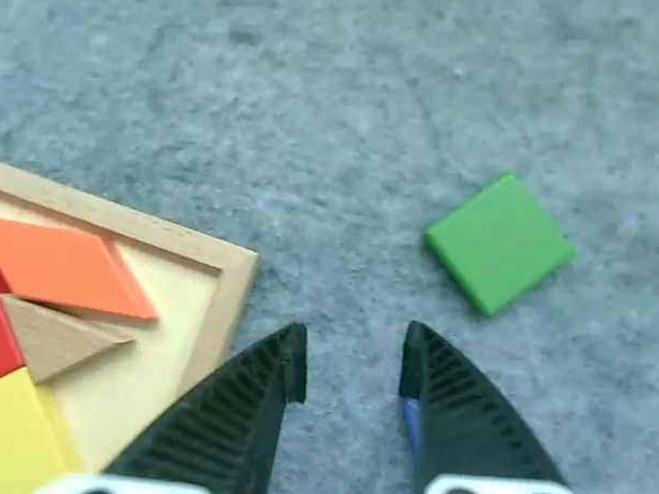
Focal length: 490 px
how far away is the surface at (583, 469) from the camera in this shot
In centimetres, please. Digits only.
15.9
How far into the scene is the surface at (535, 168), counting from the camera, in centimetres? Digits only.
16.9
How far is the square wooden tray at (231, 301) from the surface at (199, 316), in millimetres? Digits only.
14
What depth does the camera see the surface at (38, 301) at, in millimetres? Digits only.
174
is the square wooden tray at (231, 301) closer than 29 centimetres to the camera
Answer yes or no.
yes
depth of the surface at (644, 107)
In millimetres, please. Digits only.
168
